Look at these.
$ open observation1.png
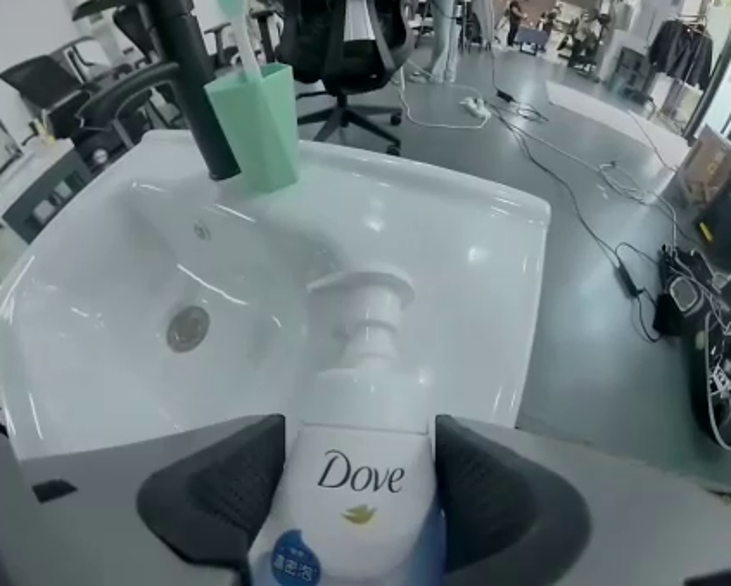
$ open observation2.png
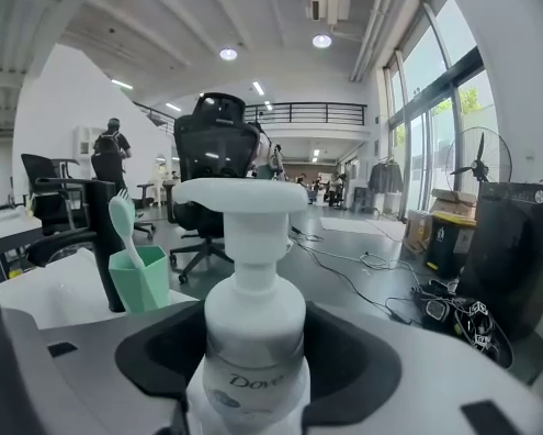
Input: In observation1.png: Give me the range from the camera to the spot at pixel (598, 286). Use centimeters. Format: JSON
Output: {"result_cm": 79.1}
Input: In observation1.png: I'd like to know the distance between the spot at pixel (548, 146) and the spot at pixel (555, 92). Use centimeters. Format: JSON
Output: {"result_cm": 168.0}
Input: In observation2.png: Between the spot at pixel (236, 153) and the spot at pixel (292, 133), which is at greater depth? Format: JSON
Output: {"result": "spot at pixel (292, 133)"}
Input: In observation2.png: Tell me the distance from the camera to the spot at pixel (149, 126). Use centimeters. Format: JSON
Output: {"result_cm": 382.6}
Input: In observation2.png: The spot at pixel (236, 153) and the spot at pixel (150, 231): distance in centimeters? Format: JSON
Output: {"result_cm": 193.3}
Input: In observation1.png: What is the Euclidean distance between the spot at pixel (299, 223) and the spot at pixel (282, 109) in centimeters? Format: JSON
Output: {"result_cm": 9.0}
